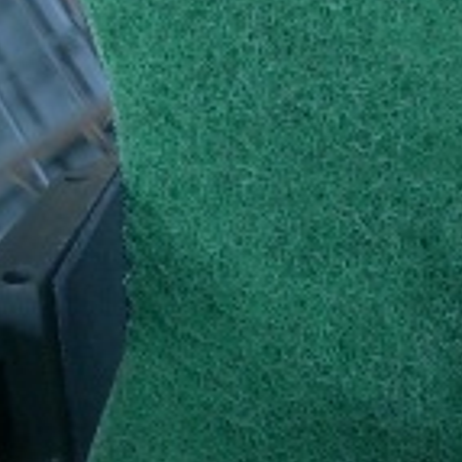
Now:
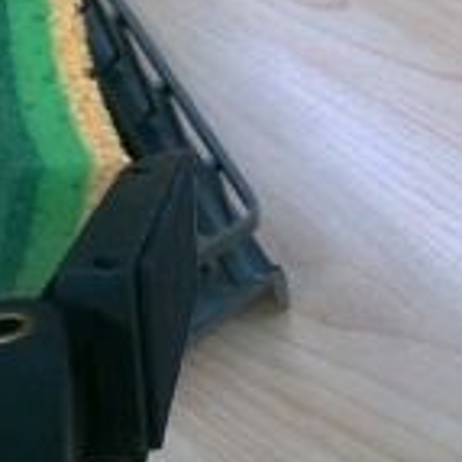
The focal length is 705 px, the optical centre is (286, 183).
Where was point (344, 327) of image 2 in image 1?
hidden
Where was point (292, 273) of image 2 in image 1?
hidden
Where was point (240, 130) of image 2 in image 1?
out of view
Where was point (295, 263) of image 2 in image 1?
hidden
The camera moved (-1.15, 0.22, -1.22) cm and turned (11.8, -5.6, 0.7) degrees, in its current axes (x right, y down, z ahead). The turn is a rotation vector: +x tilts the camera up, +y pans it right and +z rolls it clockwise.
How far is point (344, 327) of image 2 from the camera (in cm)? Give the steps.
In image 1: hidden, so can't triangulate
Depth ≈ 25.6 cm
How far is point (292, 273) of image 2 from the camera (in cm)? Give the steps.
In image 1: hidden, so can't triangulate
Depth ≈ 26.5 cm
